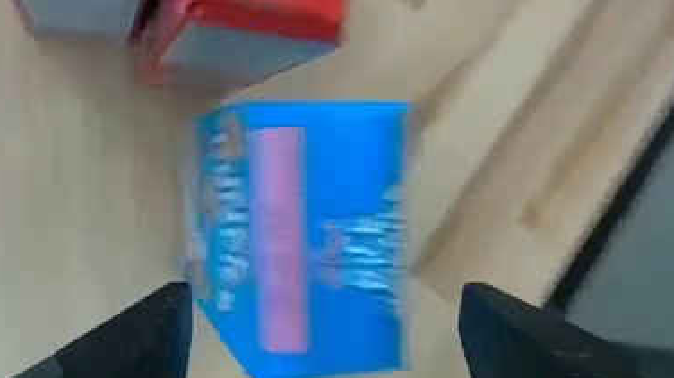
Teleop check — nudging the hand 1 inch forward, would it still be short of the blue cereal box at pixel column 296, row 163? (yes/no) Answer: Yes
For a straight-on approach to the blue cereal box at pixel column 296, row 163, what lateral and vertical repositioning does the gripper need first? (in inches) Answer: 0.3 inches to the left; 0.7 inches up
